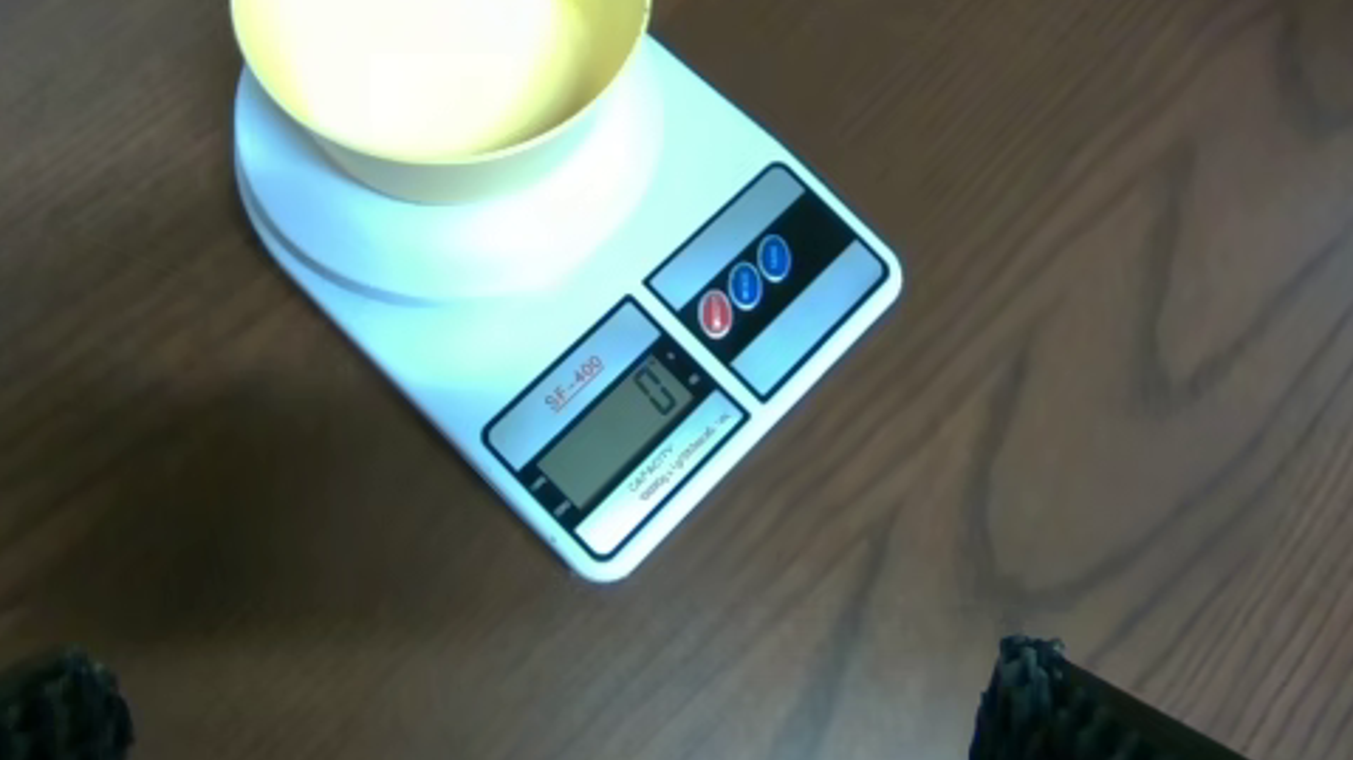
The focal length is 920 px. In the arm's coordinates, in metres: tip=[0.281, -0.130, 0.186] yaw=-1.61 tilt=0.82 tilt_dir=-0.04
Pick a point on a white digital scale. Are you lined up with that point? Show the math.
White digital scale: pixel (603, 315)
Spot straight below the gripper: (548, 724)
Gap right in the image ~ 0.016 m
Gap up in the image ~ 0.123 m
Image right, in the arm's axes = (cos(yaw), sin(yaw)) = (cos(-1.61), sin(-1.61)) = (-0.039, -0.999)
Image up, in the arm's axes = (-sin(yaw), cos(yaw)) = (0.999, -0.039)
Move = gap right * image right + gap up * image up = 0.016 * (-0.039, -0.999) + 0.123 * (0.999, -0.039) = (0.122, -0.021) m
New position = tip + move = (0.281, -0.130) + (0.122, -0.021) = (0.403, -0.151) m
Length of the move = sqrt(0.122**2 + (-0.021)**2) = 0.124 m
Lined up (within 0.02 m)? 0.124 >= 0.02, so no
